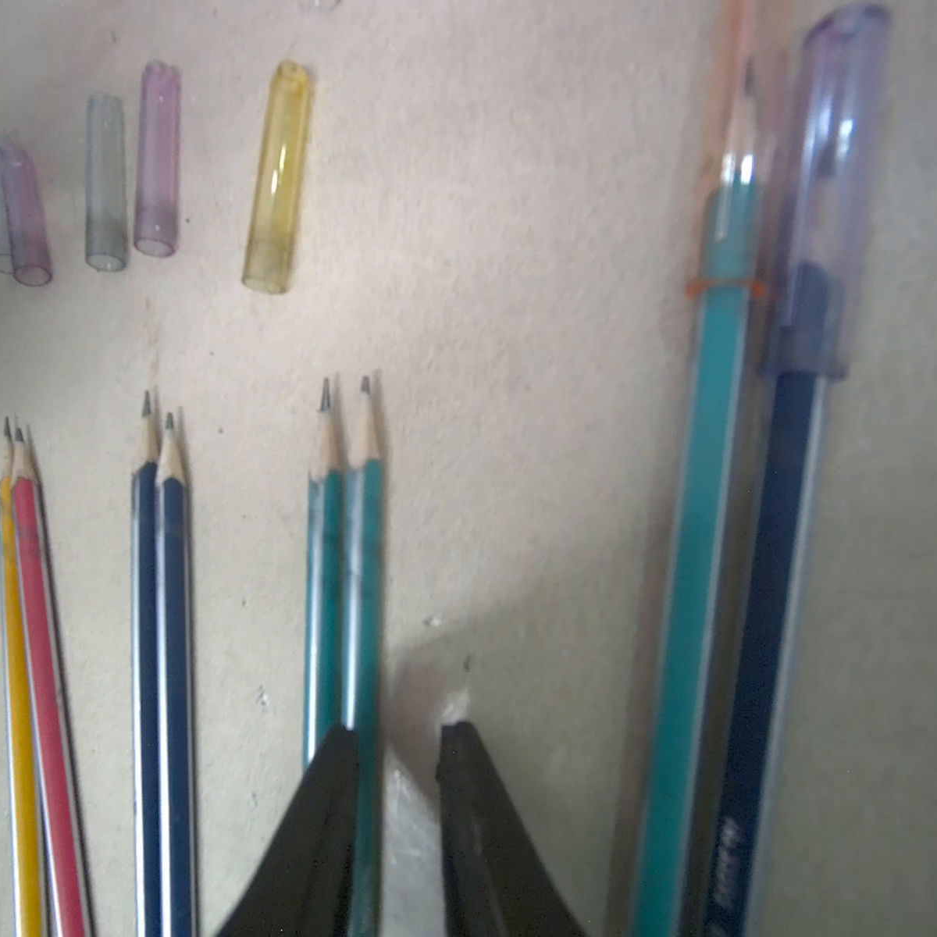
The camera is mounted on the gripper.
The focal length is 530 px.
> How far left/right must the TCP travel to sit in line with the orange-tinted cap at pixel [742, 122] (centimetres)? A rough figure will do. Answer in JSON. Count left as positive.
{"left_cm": -5}
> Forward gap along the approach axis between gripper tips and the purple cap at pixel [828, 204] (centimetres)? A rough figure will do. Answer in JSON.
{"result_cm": 2}
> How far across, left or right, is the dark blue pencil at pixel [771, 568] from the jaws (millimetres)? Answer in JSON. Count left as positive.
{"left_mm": -53}
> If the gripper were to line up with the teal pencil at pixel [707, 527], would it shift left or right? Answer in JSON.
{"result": "right"}
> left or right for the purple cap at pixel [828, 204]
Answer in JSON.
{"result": "right"}
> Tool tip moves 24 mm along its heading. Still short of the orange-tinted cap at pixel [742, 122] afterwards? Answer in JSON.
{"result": true}
